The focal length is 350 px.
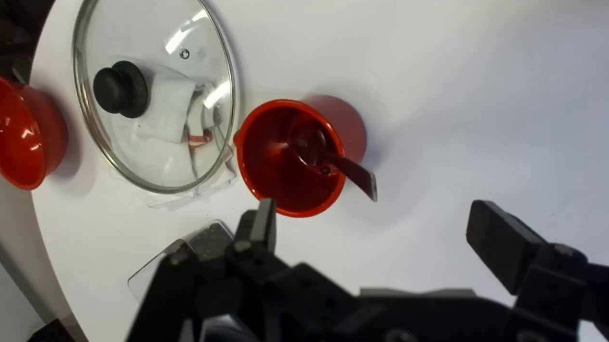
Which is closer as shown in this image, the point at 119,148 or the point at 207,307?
the point at 207,307

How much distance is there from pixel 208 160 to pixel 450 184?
0.831 ft

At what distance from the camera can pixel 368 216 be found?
1.101ft

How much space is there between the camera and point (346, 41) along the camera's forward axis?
0.295m

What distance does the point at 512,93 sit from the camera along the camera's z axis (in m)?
0.254

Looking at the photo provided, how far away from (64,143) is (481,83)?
1.761 ft

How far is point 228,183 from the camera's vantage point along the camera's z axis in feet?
1.314

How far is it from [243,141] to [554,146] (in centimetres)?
22.7

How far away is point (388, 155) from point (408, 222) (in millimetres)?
65

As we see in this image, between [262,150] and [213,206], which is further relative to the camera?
[213,206]

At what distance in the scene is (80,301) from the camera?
2.151 feet

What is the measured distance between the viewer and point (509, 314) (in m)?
0.078

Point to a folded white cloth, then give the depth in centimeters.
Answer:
[220, 180], 40.0 centimeters

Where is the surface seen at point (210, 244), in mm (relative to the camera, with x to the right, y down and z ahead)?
(-104, 82, 392)

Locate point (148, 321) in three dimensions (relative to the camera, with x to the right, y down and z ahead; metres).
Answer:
(-0.037, 0.036, 0.083)

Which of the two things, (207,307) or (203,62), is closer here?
(207,307)

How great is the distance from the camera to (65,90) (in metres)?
0.483

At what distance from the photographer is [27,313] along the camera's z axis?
1.220m
